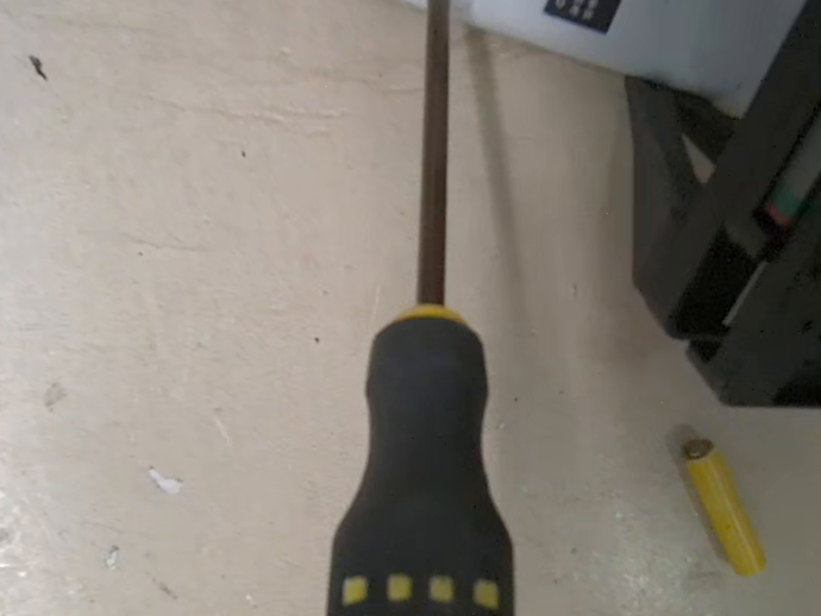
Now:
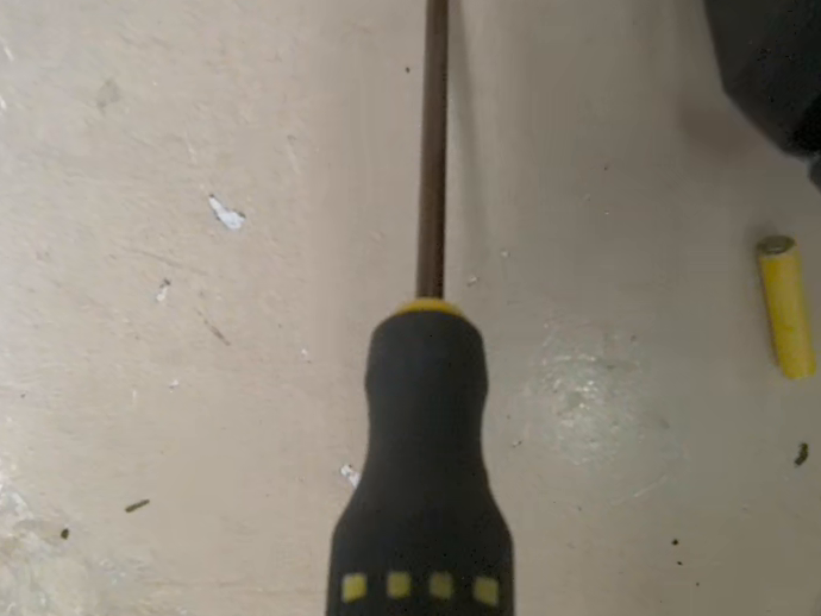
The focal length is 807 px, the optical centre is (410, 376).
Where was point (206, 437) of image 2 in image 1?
out of view
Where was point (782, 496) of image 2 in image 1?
out of view
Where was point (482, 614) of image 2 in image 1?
on the gripper
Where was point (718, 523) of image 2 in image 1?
out of view
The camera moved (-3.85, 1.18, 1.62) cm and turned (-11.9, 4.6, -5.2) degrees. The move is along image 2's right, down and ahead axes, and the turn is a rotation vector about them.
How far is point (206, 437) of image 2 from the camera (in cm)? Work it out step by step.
Match in image 1: out of view, so can't triangulate
Depth by eye ≈ 21.5 cm
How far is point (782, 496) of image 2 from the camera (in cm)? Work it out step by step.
Match in image 1: out of view, so can't triangulate
Depth by eye ≈ 28.1 cm
